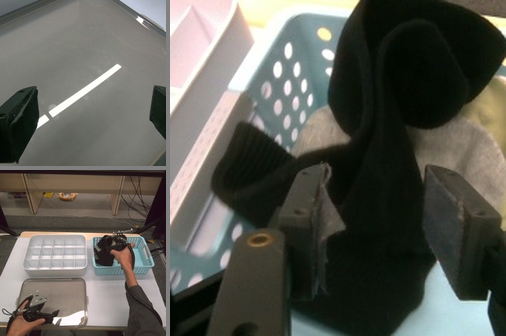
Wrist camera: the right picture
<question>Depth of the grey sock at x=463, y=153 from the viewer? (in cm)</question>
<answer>Roughly 17.9 cm.</answer>
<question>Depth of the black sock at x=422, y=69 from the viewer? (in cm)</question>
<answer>Roughly 14.8 cm.</answer>
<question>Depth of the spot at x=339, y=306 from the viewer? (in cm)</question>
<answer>Roughly 16.6 cm.</answer>
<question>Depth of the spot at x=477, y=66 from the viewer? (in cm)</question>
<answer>Roughly 15.6 cm.</answer>
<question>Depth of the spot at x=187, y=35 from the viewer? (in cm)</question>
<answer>Roughly 23.4 cm.</answer>
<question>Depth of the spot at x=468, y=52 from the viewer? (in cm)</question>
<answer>Roughly 15.3 cm.</answer>
